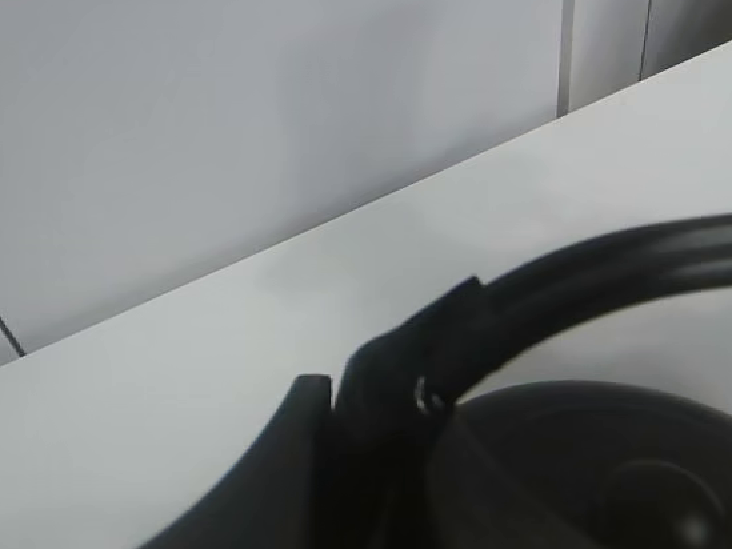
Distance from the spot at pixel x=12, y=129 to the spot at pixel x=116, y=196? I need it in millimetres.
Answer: 64mm
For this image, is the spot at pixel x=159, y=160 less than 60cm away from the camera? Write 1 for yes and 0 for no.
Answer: 1
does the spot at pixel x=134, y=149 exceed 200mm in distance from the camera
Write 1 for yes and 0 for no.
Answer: 1
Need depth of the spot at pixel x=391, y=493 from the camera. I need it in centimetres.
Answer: 9.3cm
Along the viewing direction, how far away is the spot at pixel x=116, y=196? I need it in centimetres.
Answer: 36.7cm
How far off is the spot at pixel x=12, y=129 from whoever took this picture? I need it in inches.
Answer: 12.6in
